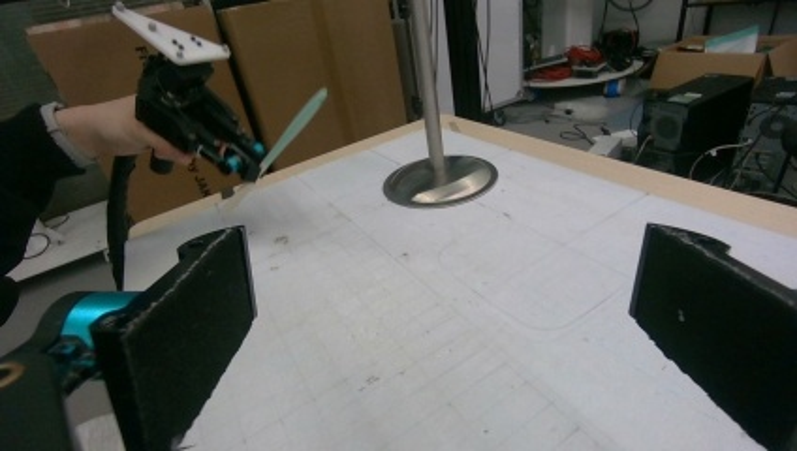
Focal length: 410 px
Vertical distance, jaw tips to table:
0.163 m
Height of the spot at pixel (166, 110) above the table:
0.164 m
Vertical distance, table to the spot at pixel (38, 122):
0.173 m
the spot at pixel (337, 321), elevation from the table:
0.000 m
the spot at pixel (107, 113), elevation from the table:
0.168 m
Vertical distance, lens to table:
0.226 m
